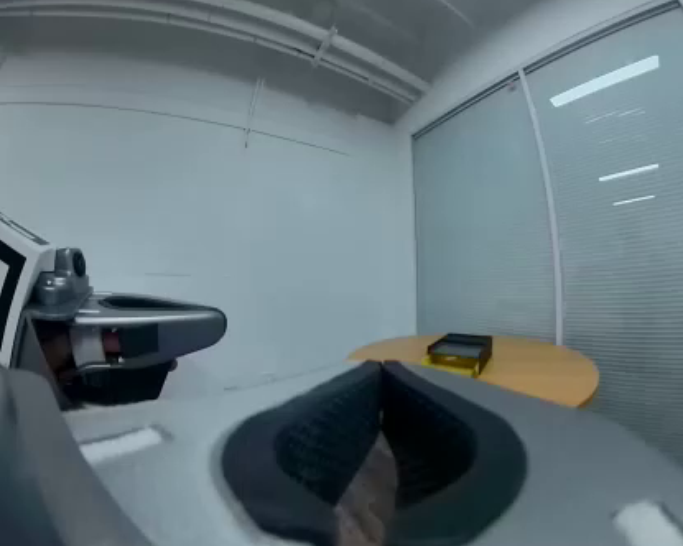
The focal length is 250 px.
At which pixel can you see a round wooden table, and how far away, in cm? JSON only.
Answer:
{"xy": [548, 375], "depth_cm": 62.6}

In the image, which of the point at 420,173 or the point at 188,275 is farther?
the point at 420,173

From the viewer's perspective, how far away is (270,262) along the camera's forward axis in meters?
1.74

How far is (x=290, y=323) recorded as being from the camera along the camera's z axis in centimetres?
176.9

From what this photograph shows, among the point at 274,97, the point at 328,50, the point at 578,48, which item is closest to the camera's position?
the point at 578,48

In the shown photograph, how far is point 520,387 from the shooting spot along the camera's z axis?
60.8 centimetres

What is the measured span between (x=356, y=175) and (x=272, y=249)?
961 millimetres

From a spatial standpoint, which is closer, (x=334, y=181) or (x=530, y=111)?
(x=530, y=111)

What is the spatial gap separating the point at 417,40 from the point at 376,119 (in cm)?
90.7

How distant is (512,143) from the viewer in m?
1.17

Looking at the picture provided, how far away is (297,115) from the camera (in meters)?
1.84

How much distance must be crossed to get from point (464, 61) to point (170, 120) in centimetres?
231.1

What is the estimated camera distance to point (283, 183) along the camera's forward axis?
1791 millimetres

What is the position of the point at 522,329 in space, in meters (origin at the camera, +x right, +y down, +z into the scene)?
(1.007, 0.355, 1.182)

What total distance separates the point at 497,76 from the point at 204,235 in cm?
227.8

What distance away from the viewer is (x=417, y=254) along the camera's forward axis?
1.99m

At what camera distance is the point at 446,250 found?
5.592ft

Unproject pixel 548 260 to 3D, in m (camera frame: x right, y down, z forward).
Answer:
(1.087, -0.035, 1.039)
